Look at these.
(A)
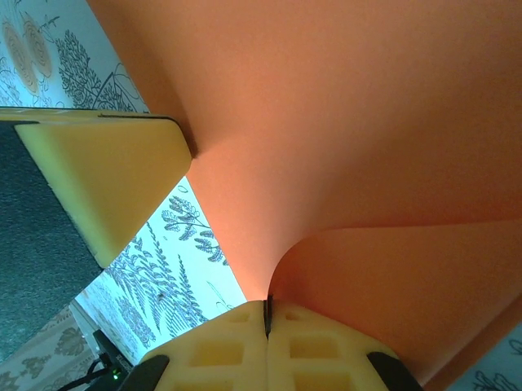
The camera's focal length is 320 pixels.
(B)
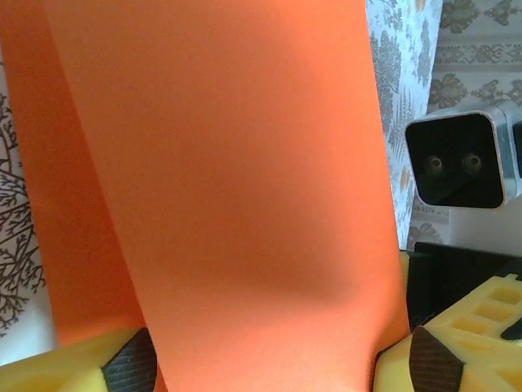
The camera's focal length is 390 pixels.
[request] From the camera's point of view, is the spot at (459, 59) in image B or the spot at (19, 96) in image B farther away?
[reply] The spot at (459, 59) in image B.
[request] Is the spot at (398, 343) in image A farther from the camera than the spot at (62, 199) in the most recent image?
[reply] Nope.
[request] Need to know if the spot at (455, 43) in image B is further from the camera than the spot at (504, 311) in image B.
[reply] Yep.
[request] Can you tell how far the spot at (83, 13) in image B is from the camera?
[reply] 8.0 cm.
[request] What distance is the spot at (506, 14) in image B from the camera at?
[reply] 65.6 cm.
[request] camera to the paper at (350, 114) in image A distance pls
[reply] 5.8 cm.
